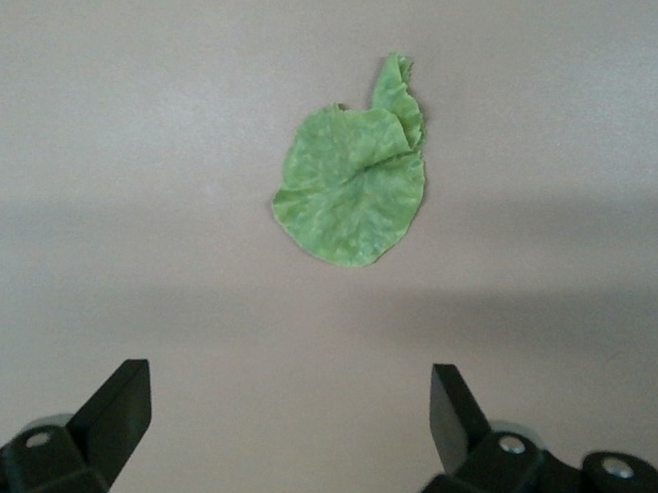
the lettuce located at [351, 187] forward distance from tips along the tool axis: 18.5 centimetres
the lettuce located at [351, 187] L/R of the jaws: right
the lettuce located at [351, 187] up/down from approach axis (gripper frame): 6.0 centimetres up
